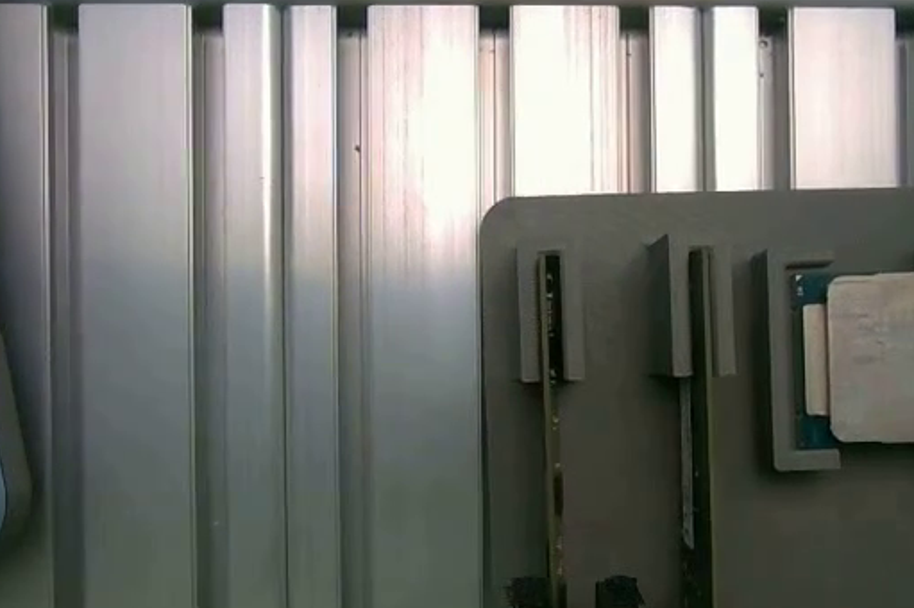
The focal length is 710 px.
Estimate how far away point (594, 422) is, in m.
0.191
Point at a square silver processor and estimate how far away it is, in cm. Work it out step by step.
Position in the image: (907, 335)
Opposite edges: (906, 274), (906, 442)
Span in the image = 442 − 274 = 168 px
Actual span ≈ 4.3 cm
Depth = focal length × actual span ÷ span in the image = 710 × 4.3 ÷ 168 = 18.2 cm
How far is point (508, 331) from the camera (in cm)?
19.4
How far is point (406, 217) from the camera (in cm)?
19.9
